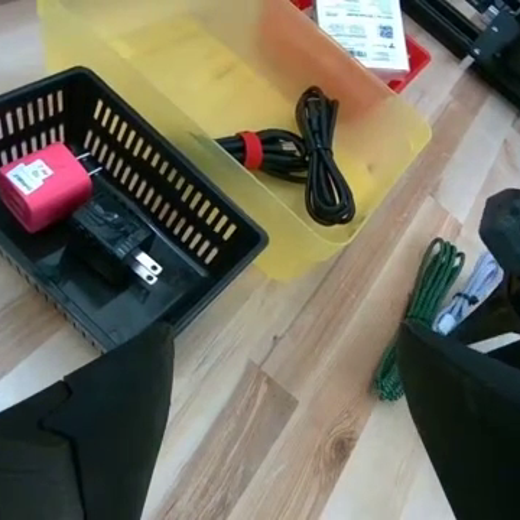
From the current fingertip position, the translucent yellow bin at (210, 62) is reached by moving 44 millimetres to the left, 82 millimetres up and 351 millimetres forward.
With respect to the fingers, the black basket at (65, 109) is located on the left.
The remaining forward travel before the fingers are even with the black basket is 201 millimetres.
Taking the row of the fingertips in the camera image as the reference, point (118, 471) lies below it.
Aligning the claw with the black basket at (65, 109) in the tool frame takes 121 millimetres to the left and 47 millimetres up.
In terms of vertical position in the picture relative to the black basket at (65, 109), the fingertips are further down.
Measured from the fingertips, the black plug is 172 millimetres away.
